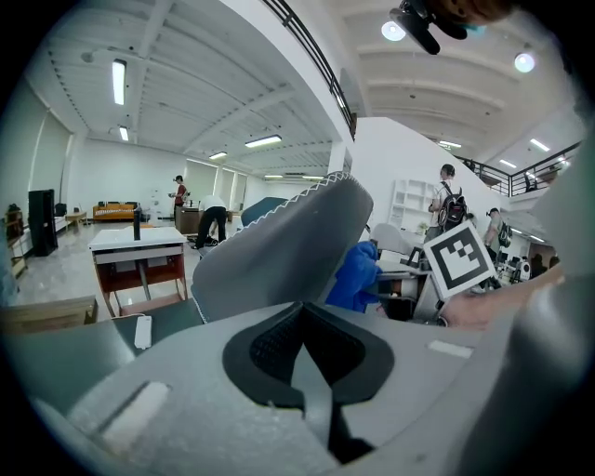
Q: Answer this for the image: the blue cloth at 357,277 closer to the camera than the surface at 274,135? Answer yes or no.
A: Yes
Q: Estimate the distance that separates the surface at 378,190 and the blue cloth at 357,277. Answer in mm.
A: 3490 mm
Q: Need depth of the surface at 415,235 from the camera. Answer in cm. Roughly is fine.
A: 256 cm
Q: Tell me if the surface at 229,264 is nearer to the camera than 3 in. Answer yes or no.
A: No
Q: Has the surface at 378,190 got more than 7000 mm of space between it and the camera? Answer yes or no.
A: No
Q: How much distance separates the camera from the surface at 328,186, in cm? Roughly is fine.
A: 14 cm
